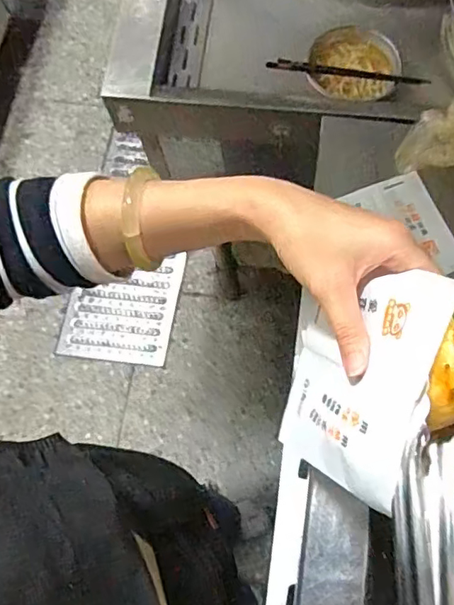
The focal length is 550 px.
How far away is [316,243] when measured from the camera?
1.058 ft

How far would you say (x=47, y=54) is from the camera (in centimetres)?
193.3

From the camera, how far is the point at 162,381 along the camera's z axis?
147.3cm

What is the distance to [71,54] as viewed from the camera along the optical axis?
6.306ft

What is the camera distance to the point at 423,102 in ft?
2.68

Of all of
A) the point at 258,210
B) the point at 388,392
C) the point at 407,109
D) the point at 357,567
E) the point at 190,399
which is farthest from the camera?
the point at 190,399

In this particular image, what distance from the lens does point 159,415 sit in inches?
57.02

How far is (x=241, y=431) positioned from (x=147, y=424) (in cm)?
24.8

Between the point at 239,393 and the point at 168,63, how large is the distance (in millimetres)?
785

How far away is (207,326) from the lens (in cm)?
153.3

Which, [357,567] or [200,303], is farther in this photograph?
[200,303]

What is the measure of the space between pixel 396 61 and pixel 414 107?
0.10 metres

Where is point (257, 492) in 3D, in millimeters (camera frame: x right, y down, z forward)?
(85, 493, 1352)

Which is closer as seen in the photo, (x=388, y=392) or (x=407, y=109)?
(x=388, y=392)

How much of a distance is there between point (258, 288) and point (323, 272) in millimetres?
1218

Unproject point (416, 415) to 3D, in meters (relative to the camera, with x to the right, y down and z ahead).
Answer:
(0.096, 0.058, 0.258)

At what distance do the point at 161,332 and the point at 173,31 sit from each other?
2.565ft

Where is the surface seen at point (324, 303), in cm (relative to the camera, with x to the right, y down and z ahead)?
(6.0, 0.3, 32.2)

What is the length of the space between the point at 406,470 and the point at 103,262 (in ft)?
0.78

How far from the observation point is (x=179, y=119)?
862 mm

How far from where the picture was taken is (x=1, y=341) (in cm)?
156.0

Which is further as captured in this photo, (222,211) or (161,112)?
(161,112)

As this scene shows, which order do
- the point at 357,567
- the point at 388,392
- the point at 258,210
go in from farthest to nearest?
the point at 357,567 > the point at 258,210 > the point at 388,392
